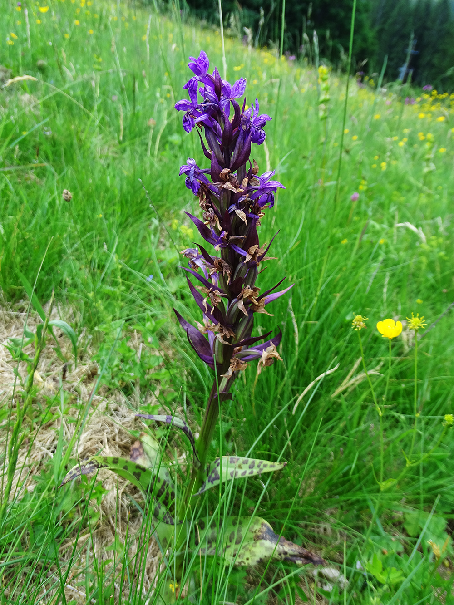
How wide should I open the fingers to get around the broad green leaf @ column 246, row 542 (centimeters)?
About 2.2 cm across.

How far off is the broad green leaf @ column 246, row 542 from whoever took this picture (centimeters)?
Depth: 19.6 cm.

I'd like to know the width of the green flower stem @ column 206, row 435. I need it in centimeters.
It's about 0.6 cm across.

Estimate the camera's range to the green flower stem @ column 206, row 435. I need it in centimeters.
That's 20.0 cm.

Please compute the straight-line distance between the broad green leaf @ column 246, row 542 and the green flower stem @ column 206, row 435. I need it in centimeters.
That's roughly 5.3 cm.

